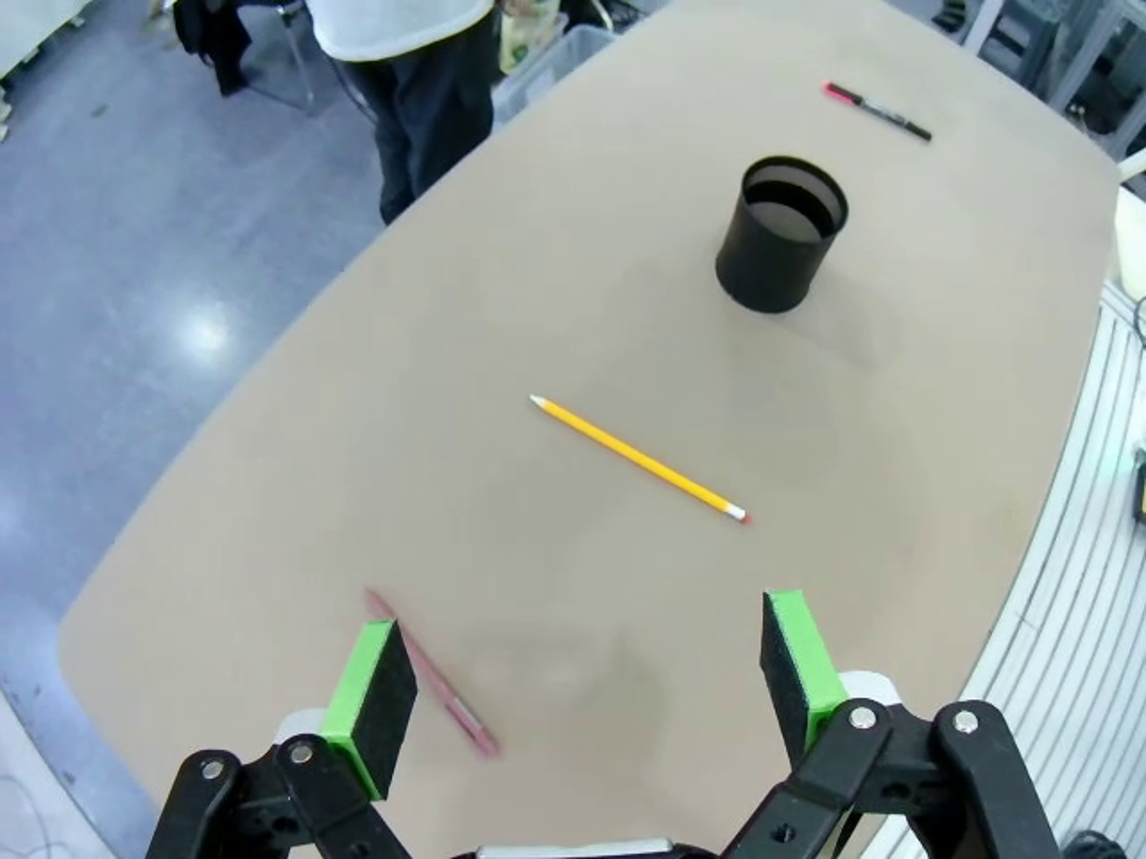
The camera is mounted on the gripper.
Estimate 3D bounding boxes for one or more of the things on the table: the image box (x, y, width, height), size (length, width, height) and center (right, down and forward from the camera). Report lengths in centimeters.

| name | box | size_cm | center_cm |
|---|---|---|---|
| black cylindrical cup | [716, 156, 133, 157] | [9.5, 8.3, 9.8] | [16.2, -15.0, 48.2] |

